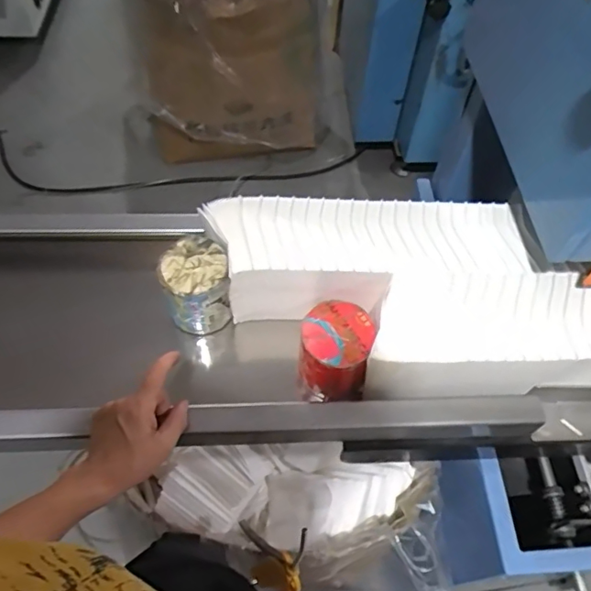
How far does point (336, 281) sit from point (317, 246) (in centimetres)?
4.6

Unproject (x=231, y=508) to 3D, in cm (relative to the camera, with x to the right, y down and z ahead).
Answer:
(-10.1, 33.7, 82.0)

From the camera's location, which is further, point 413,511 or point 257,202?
point 413,511

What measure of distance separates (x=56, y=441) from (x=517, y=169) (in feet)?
2.09

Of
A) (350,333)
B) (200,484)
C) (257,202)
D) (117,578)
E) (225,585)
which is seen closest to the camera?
(117,578)

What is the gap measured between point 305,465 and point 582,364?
0.50 metres

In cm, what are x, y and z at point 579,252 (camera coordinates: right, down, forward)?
(28.9, -4.4, 52.8)

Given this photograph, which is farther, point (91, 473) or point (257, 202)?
point (257, 202)

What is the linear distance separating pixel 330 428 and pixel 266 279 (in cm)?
18.2

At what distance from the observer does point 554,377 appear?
587 mm

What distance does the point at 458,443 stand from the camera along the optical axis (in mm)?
621

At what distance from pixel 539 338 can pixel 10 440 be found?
56.4 cm

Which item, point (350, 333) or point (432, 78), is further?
point (432, 78)

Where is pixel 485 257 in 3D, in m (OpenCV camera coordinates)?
(0.225, -0.046, 0.615)

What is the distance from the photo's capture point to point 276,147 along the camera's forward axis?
2.04 meters

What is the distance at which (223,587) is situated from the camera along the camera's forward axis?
0.47m

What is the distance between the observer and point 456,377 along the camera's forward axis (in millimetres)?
564

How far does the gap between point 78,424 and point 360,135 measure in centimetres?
173.1

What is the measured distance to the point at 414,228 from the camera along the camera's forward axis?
0.64 meters

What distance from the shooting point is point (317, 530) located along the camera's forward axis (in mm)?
798

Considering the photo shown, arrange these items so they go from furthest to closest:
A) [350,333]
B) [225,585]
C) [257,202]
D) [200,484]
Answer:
1. [200,484]
2. [257,202]
3. [350,333]
4. [225,585]

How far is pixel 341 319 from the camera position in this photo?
0.59m

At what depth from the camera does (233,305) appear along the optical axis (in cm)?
64.4
